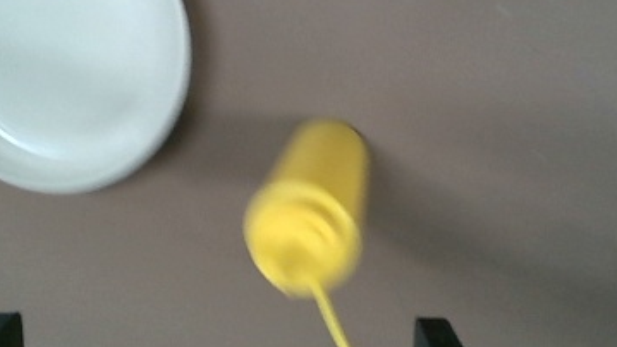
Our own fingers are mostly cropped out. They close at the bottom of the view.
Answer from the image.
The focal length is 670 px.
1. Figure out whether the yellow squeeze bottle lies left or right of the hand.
The answer is right.
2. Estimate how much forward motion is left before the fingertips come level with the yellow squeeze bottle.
11.4 cm.
